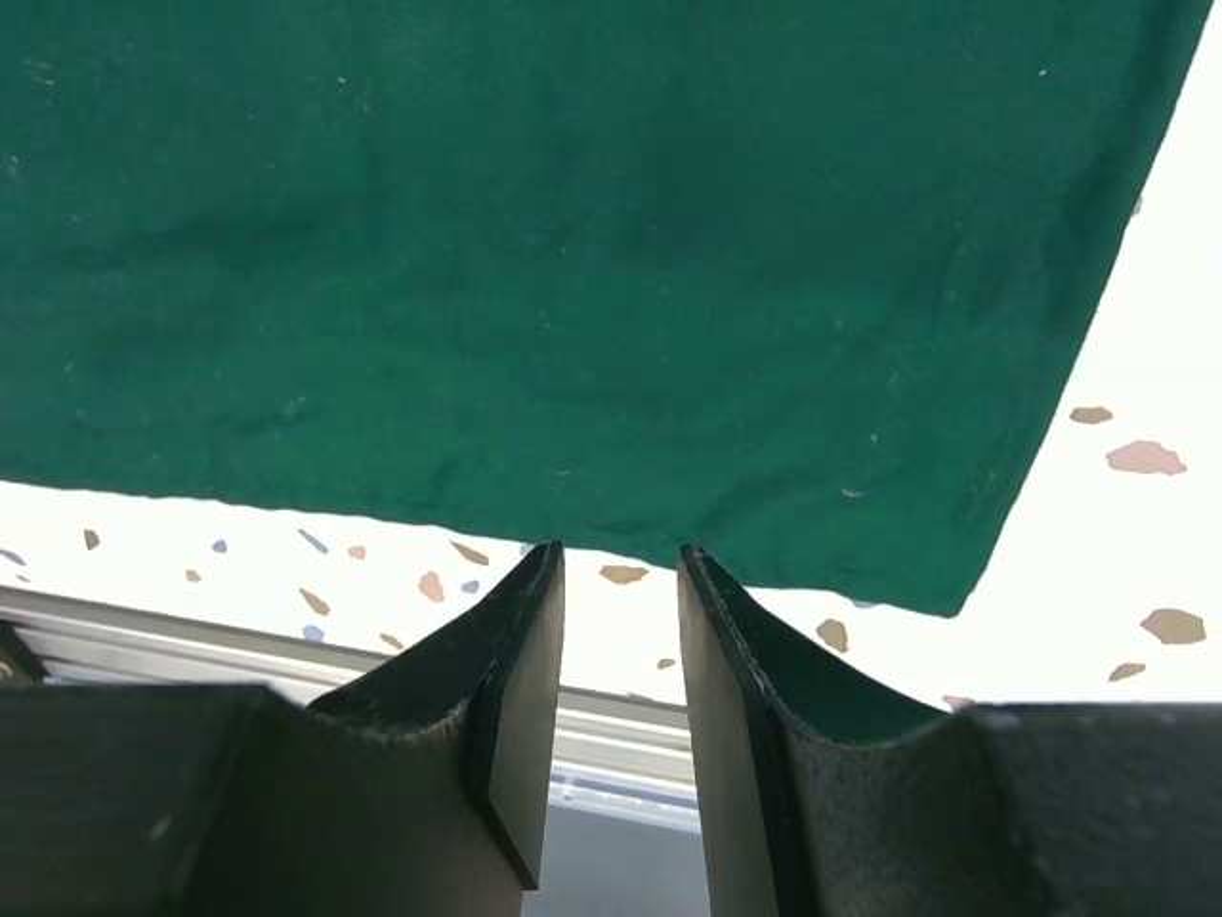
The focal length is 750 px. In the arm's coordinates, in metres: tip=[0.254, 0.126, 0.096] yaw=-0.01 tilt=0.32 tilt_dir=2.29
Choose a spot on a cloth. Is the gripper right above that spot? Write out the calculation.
Cloth: pixel (634, 277)
Going straight down, the gripper lands at: (686, 359)
Offset right in the image ≈ -0.014 m
Offset up in the image ≈ 0.023 m
Image right, in the arm's axes = (cos(yaw), sin(yaw)) = (cos(-0.01), sin(-0.01)) = (1.000, -0.010)
Image up, in the arm's axes = (-sin(yaw), cos(yaw)) = (0.010, 1.000)
Move = offset right · image right + offset up · image up = -0.014 · (1.000, -0.010) + 0.023 · (0.010, 1.000) = (-0.014, 0.023) m
Target = tip + move = (0.254, 0.126) + (-0.014, 0.023) = (0.240, 0.149) m
Distance to move = √((-0.014)² + 0.023²) = 0.027 m
Lined up (within 0.02 m)? 0.027 ≥ 0.02, so no
